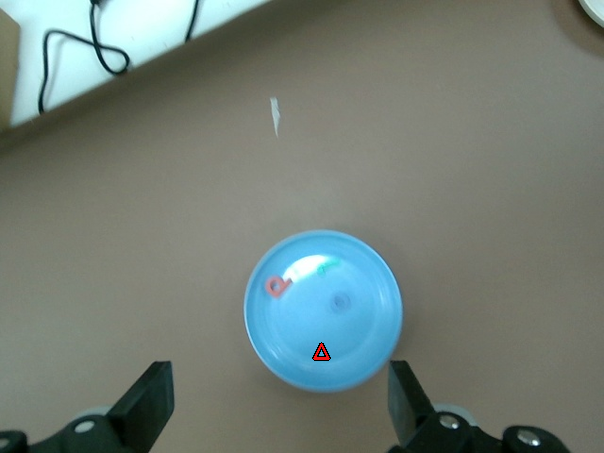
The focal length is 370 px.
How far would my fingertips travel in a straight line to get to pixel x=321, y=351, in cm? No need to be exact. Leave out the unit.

32

